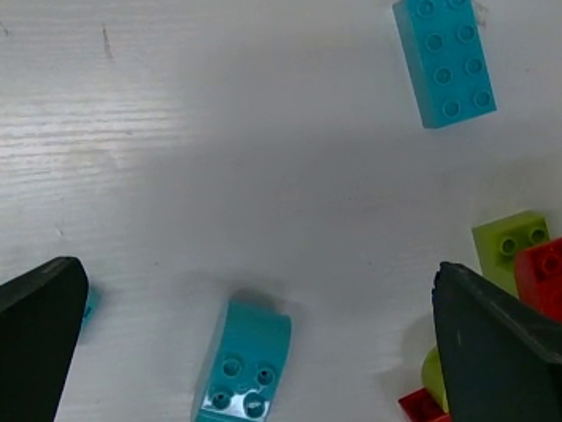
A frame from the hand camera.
Of the two objects the lime brick at (510, 240) and the curved cyan brick at (246, 367), which is at the smaller distance from the gripper's fingertips?
=> curved cyan brick
If the robot picked up the curved cyan brick at (246, 367), which horizontal direction would it need to carry it to reach the long cyan brick at (448, 56)?
=> right
Would the gripper's fingertips be past the long cyan brick at (448, 56) after a 8.5 centimeters push forward? Return a boolean.
=> False
Hey, in this wrist-cam shot, is the curved cyan brick at (246, 367) down or up from the long cyan brick at (448, 56)?
=> down
